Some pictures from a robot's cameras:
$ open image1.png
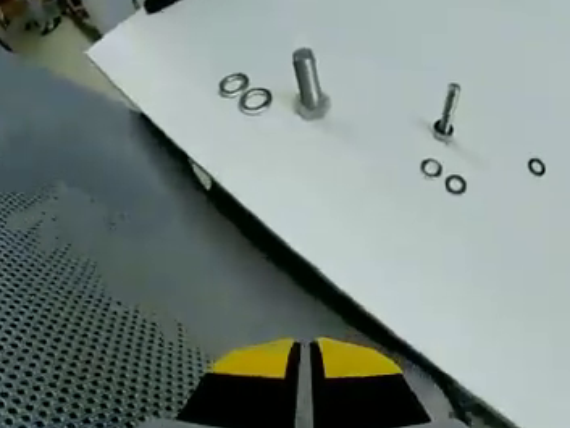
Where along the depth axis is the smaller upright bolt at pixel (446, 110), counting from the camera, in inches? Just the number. 9.8
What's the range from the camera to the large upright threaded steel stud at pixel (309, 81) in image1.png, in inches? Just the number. 11.0
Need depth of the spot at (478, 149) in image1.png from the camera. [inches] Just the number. 10.4
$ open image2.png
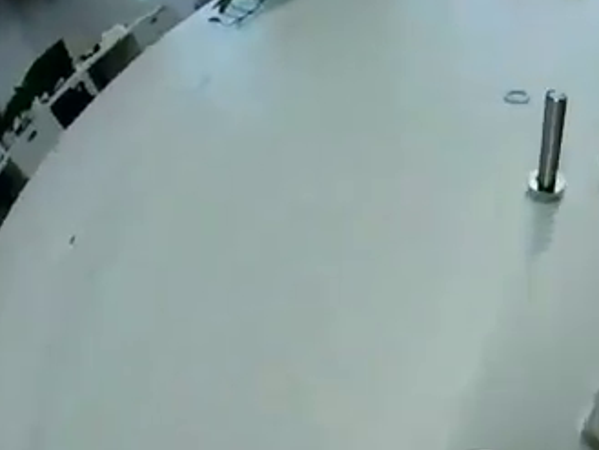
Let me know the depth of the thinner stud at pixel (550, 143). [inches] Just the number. 5.7
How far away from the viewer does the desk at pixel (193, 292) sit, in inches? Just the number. 9.1
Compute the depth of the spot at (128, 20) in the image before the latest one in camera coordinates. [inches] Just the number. 20.2
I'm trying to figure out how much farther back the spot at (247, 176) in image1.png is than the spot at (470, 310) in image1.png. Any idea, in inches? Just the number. 3.4
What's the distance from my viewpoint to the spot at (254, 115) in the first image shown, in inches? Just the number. 13.0
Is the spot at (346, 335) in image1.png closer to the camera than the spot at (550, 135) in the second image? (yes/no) No.
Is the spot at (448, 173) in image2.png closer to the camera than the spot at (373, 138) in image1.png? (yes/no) Yes.
